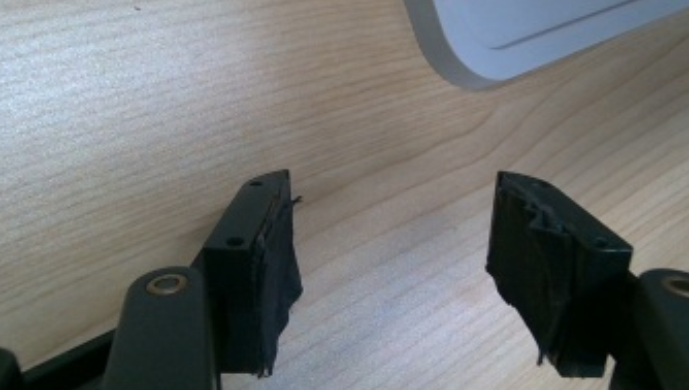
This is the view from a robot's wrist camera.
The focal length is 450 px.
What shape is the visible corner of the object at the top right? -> Rounded
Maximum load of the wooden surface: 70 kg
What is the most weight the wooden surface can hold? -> 70 kg
Depth of the surface at column 568, row 308 from the viewer? Answer in cm. -> Maybe 7.5 cm.
Which one is more in the foreground, the point at column 572, row 15 or the surface at column 25, row 281? -> Pretty sure it's the surface at column 25, row 281.
I'm checking: the surface at column 157, row 376 further than 9 cm from the camera? -> no
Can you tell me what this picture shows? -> Two black gripper fingers are held open over a light wood-grain surface, with part of a smooth grey object at the top right.
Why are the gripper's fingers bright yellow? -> They aren't yellow; they're black.
